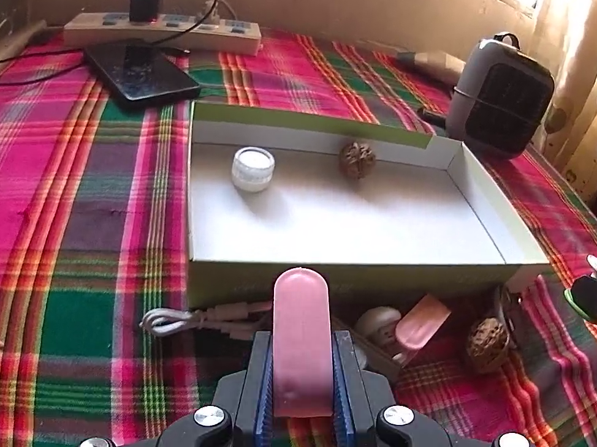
- What is the depth value of the dark phone seen at <144, 75>?
- approx. 30.7 cm
- Which has the lower depth value, the pink oblong bar seen at <301, 332> or the open white box seen at <362, 229>?
- the pink oblong bar
- The small white jar seen at <252, 169> or the power strip seen at <163, 30>, farther from camera?
- the power strip
- How wide is the small white jar seen at <252, 169>, for grasping purposes?
- approx. 2.8 cm
- Give the 3D distance separating the open white box seen at <362, 229> and the walnut seen at <357, 160>.
- approx. 5.6 cm
- What's the straight distance from the small white jar seen at <252, 169> over to the pink oblong bar seen at <301, 332>?
- approx. 14.6 cm
- Using depth, how far is the dark phone seen at <144, 75> from the power strip seen at <163, 30>?
- approx. 11.9 cm
